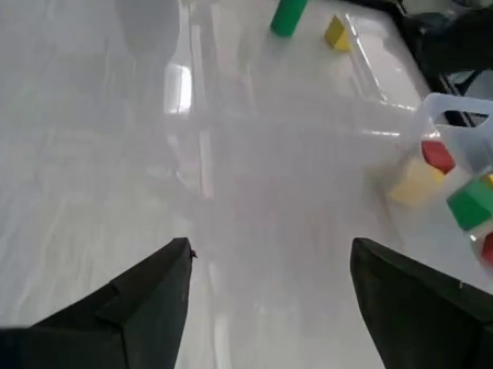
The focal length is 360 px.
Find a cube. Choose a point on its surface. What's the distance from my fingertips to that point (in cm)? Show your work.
Where the fingertips would meet: pixel (268, 258), depth ≈ 10.9 cm
Cube: pixel (473, 201), depth ≈ 31.7 cm
Ahead = object depth − fingertip depth = 31.7 − 10.9 = 20.8 cm
Right of the fingertips ≈ 20.4 cm
Down from the fingertips ≈ -1.5 cm
Distance = √(ahead² + right² + down²) = √(20.8² + 20.4² + (-1.5)²) = 29.2 cm
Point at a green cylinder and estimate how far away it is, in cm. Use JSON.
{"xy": [281, 25], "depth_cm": 43.1}
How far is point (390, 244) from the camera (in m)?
0.306
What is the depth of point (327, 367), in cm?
23.5
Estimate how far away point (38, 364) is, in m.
0.038
